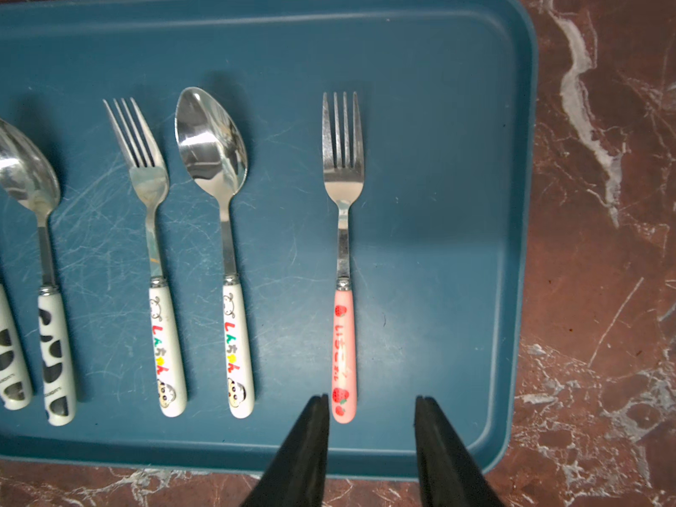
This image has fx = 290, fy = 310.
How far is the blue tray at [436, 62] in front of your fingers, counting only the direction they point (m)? That'd be 0.12 m.
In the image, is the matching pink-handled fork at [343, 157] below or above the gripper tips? In the image, the matching pink-handled fork at [343, 157] is above the gripper tips.
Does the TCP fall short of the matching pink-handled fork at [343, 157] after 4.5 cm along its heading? yes
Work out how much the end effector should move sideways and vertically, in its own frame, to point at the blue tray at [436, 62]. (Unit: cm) The alignment correction needed for the blue tray at [436, 62] in the end effector's frame is 4 cm to the right and 10 cm up.
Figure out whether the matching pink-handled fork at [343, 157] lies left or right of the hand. My answer: left.
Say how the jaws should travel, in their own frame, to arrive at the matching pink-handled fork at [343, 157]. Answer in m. You'd move 0.02 m to the left, 0.06 m up and 0.11 m forward.
